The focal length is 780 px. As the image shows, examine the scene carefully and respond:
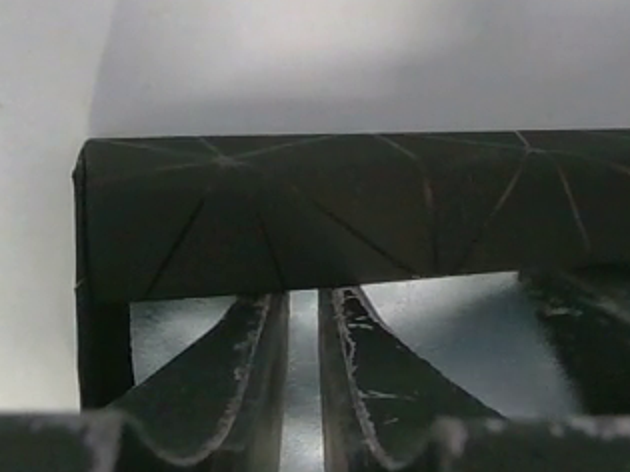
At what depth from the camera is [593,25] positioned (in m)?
0.161

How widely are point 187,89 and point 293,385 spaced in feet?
0.210

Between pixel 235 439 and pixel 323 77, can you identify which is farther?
pixel 323 77

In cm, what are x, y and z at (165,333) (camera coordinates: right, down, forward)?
(-2.8, 1.8, 14.9)

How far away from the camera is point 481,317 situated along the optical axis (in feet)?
0.560

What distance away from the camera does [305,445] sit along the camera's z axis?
167 millimetres

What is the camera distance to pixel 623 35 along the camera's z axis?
0.164 meters

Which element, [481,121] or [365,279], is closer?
[365,279]

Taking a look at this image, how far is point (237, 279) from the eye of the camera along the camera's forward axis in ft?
0.405

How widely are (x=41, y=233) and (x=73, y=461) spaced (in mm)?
115

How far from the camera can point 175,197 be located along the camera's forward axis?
12.0 cm

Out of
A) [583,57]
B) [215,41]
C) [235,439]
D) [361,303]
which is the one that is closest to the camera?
[235,439]

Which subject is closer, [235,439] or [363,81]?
[235,439]

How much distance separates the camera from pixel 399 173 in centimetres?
12.7

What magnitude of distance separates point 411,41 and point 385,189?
40 millimetres

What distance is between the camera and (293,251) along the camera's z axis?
12.4 cm

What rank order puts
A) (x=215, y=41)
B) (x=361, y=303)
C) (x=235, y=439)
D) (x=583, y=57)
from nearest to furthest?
1. (x=235, y=439)
2. (x=361, y=303)
3. (x=215, y=41)
4. (x=583, y=57)

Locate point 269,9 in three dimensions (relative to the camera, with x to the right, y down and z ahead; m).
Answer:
(-0.009, -0.042, 0.141)

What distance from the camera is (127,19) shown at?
135 millimetres

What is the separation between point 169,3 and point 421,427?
0.093 m

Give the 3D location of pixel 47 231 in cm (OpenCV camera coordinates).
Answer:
(-4.9, -0.1, 14.2)

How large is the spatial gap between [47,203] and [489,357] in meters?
0.098

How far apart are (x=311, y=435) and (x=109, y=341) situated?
0.055m
